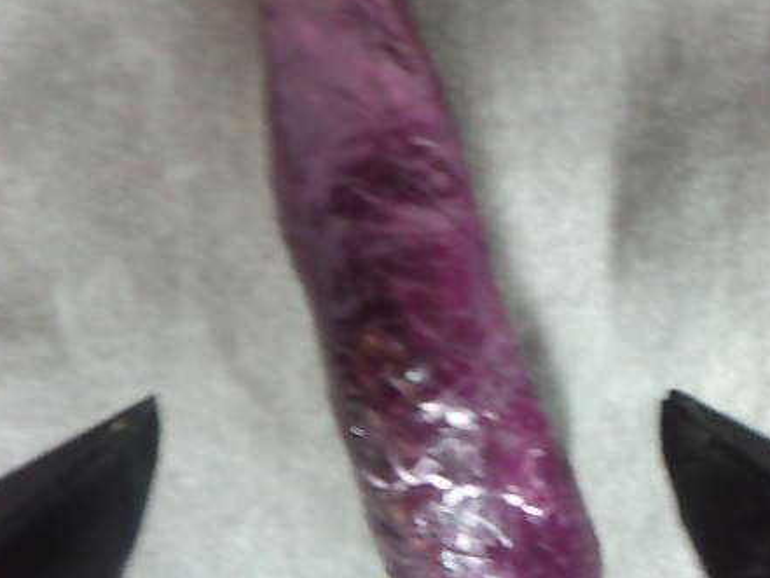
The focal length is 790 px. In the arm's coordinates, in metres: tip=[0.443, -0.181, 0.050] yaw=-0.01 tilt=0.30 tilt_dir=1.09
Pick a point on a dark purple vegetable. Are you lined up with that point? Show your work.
Dark purple vegetable: pixel (481, 528)
Going straight down, the gripper lands at: (410, 420)
Gap right in the picture: about 0.010 m
Gap up in the picture: about -0.016 m
Picture right, in the arm's axes = (cos(yaw), sin(yaw)) = (cos(-0.01), sin(-0.01)) = (1.000, -0.010)
Picture up, in the arm's axes = (-sin(yaw), cos(yaw)) = (0.010, 1.000)
Move = gap right * picture right + gap up * picture up = 0.010 * (1.000, -0.010) + (-0.016) * (0.010, 1.000) = (0.010, -0.016) m
Goal = tip + move = (0.443, -0.181) + (0.010, -0.016) = (0.453, -0.197) m
Length of the move = sqrt(0.010^2 + (-0.016)^2) = 0.019 m
Lined up (within 0.02 m)? 0.019 < 0.02, so yes
